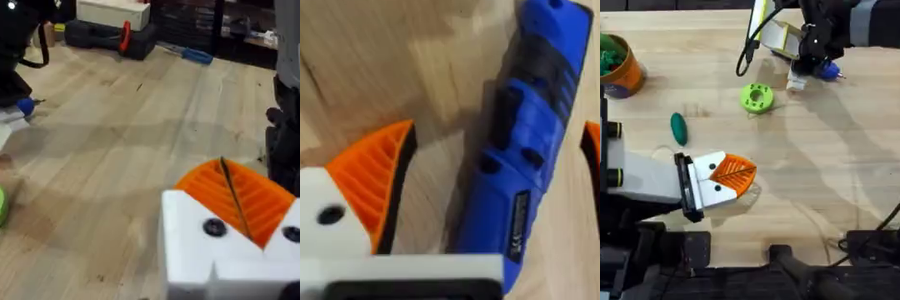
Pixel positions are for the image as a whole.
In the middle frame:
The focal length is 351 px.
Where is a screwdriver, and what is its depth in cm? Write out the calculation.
Location: (528, 137)
Opposite edges: (488, 129), (558, 151)
Apparent span = √((558 - 488)² + (151 - 129)²) = 73 px
Physical span ≈ 4.4 cm
Distance from the camera = focal length × physical span / apparent span = 351 × 4.4 / 73 = 21.2 cm
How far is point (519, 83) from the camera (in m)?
0.203
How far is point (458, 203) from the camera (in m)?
0.234
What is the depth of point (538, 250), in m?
0.294
